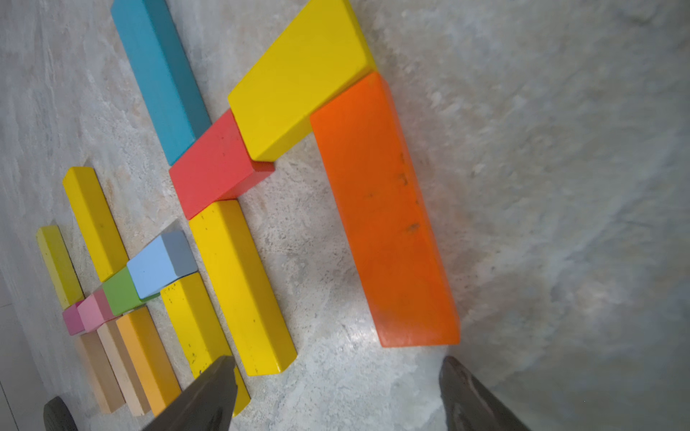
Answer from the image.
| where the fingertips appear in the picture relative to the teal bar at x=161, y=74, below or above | below |
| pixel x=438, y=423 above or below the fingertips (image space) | below |
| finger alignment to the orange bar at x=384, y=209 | 17 millimetres to the right, 56 millimetres up |
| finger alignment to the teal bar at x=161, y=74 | 93 millimetres to the left, 99 millimetres up |
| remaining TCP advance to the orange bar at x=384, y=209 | 16 millimetres |
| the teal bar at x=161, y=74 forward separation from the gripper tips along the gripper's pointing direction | 86 millimetres |
